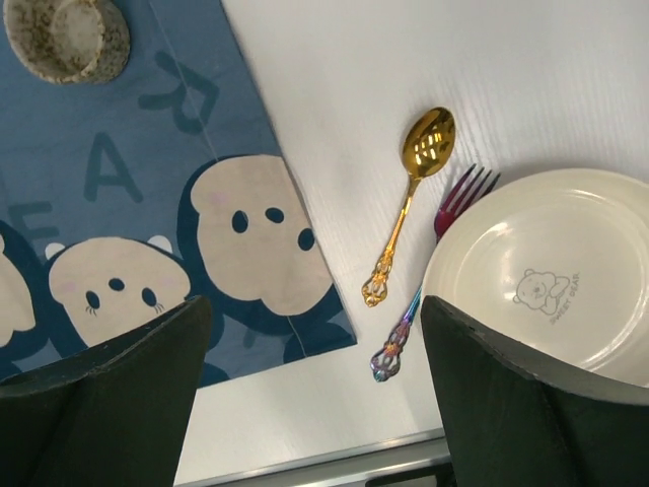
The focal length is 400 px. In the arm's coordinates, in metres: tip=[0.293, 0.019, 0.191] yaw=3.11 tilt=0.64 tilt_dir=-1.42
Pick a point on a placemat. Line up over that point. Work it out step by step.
Placemat: at (149, 197)
Where the gripper would land: (347, 218)
Gap right in the picture: about -0.168 m
Gap up in the picture: about 0.014 m
Picture right, in the arm's axes = (cos(yaw), sin(yaw)) = (cos(3.11), sin(3.11)) = (-1.000, 0.032)
Picture up, in the arm's axes = (-sin(yaw), cos(yaw)) = (-0.032, -1.000)
Move = gap right * picture right + gap up * picture up = -0.168 * (-1.000, 0.032) + 0.014 * (-0.032, -1.000) = (0.168, -0.019) m
New position = tip + move = (0.293, 0.019) + (0.168, -0.019) = (0.461, 0.000) m
Length of the move = sqrt(0.168^2 + (-0.019)^2) = 0.169 m
Lined up already (within 0.02 m)? 0.169 >= 0.02, so no
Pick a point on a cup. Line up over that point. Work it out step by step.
Cup: at (68, 41)
Where the gripper would land: (347, 218)
Gap right in the picture: about -0.216 m
Gap up in the picture: about 0.133 m
Picture right, in the arm's axes = (cos(yaw), sin(yaw)) = (cos(3.11), sin(3.11)) = (-1.000, 0.032)
Picture up, in the arm's axes = (-sin(yaw), cos(yaw)) = (-0.032, -1.000)
Move = gap right * picture right + gap up * picture up = -0.216 * (-1.000, 0.032) + 0.133 * (-0.032, -1.000) = (0.212, -0.140) m
New position = tip + move = (0.293, 0.019) + (0.212, -0.140) = (0.505, -0.121) m
Length of the move = sqrt(0.212^2 + (-0.140)^2) = 0.254 m
Lined up already (within 0.02 m)? 0.254 >= 0.02, so no
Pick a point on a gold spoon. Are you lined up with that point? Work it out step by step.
Gold spoon: at (429, 142)
Where the gripper would land: (347, 218)
Gap right in the picture: about 0.057 m
Gap up in the picture: about 0.060 m
Picture right, in the arm's axes = (cos(yaw), sin(yaw)) = (cos(3.11), sin(3.11)) = (-1.000, 0.032)
Picture up, in the arm's axes = (-sin(yaw), cos(yaw)) = (-0.032, -1.000)
Move = gap right * picture right + gap up * picture up = 0.057 * (-1.000, 0.032) + 0.060 * (-0.032, -1.000) = (-0.059, -0.058) m
New position = tip + move = (0.293, 0.019) + (-0.059, -0.058) = (0.234, -0.039) m
Length of the move = sqrt((-0.059)^2 + (-0.058)^2) = 0.083 m
Lined up (within 0.02 m)? 0.083 >= 0.02, so no
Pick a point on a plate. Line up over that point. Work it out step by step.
Plate: at (544, 261)
Where the gripper would land: (347, 218)
Gap right in the picture: about 0.153 m
Gap up in the picture: about -0.028 m
Picture right, in the arm's axes = (cos(yaw), sin(yaw)) = (cos(3.11), sin(3.11)) = (-1.000, 0.032)
Picture up, in the arm's axes = (-sin(yaw), cos(yaw)) = (-0.032, -1.000)
Move = gap right * picture right + gap up * picture up = 0.153 * (-1.000, 0.032) + (-0.028) * (-0.032, -1.000) = (-0.152, 0.033) m
New position = tip + move = (0.293, 0.019) + (-0.152, 0.033) = (0.141, 0.052) m
Length of the move = sqrt((-0.152)^2 + 0.033^2) = 0.156 m
Lined up already (within 0.02 m)? 0.156 >= 0.02, so no
